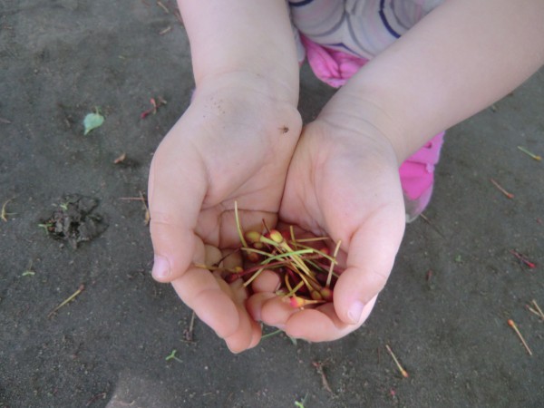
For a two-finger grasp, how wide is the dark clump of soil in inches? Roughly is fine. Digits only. 1
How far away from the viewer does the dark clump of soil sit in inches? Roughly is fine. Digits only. 13
